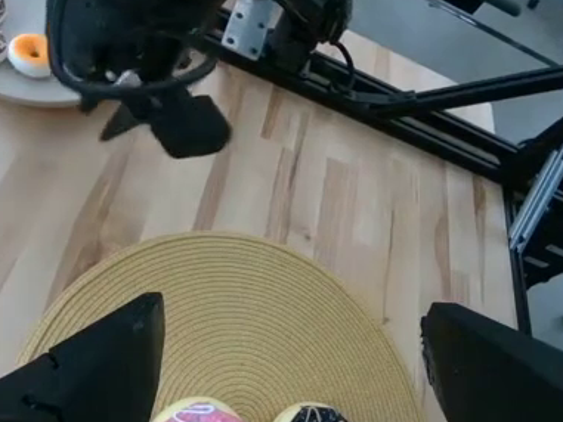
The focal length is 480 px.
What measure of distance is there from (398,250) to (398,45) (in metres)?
2.020

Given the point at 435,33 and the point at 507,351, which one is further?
the point at 435,33

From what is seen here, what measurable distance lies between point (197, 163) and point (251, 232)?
95 millimetres

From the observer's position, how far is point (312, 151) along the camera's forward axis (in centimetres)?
58.6

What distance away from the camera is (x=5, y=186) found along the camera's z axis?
0.411m

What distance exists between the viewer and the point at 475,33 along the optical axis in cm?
273.3

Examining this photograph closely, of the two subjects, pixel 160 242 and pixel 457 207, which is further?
pixel 457 207

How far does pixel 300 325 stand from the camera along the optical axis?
0.459m

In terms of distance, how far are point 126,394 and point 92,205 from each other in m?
0.392

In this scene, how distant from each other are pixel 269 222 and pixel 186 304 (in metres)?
0.133

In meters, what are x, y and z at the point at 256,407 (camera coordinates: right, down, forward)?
(-0.022, 0.169, 0.401)

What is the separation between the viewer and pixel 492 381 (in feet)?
0.261

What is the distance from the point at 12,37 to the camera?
0.486m

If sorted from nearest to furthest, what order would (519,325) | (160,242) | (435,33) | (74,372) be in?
(74,372) < (160,242) < (519,325) < (435,33)

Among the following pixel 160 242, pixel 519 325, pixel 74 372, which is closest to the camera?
pixel 74 372

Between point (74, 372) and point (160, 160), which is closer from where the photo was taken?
point (74, 372)

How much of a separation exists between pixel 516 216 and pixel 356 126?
25.6cm

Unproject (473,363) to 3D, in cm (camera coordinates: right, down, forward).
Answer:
(3.4, 2.7, 8.5)

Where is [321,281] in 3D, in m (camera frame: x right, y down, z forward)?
(0.040, 0.073, 0.494)

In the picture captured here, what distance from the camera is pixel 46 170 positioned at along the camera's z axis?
0.435 metres

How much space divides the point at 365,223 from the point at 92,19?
37.1 centimetres

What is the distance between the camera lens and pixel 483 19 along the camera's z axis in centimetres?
286.9

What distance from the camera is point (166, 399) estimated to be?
0.376 meters
